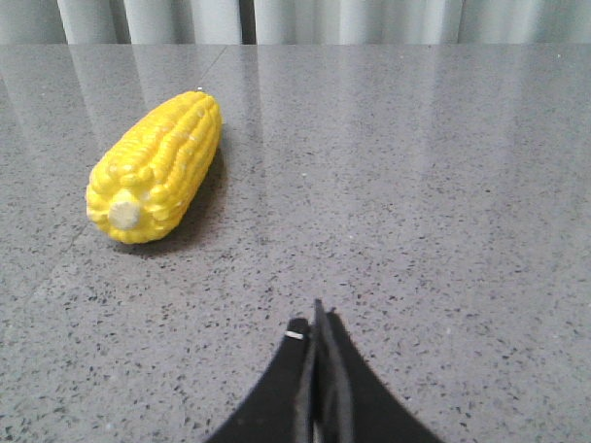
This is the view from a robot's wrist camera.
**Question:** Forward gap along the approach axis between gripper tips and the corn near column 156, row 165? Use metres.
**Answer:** The corn near column 156, row 165: 0.130m.

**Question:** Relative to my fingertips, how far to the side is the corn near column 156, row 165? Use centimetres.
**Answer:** About 7.8cm to the left.

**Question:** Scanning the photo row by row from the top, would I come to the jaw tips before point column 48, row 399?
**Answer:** Yes.

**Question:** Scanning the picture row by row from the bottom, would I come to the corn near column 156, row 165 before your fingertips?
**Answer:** No.

